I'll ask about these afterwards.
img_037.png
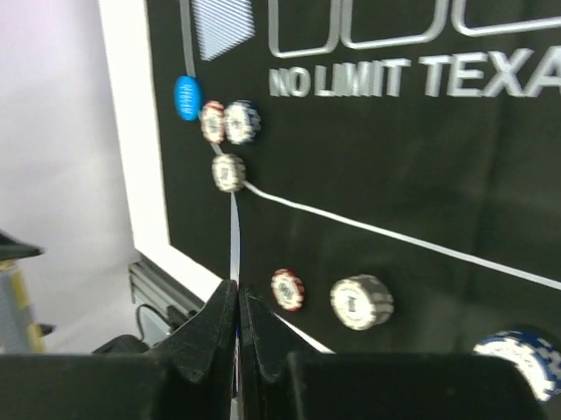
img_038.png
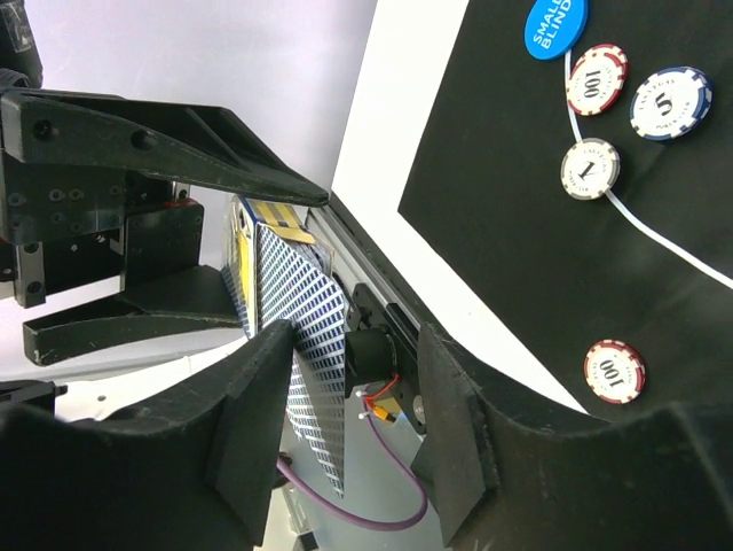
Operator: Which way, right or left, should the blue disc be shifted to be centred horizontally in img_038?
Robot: left
